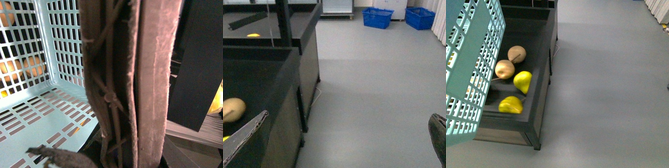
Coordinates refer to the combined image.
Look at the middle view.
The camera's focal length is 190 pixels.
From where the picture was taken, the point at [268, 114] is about 9.7 cm away.
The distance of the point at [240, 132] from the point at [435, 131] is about 9.0 cm.
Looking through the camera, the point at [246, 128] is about 8.3 cm away.
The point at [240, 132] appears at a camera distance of 8.0 cm.
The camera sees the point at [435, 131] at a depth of 9.5 cm.
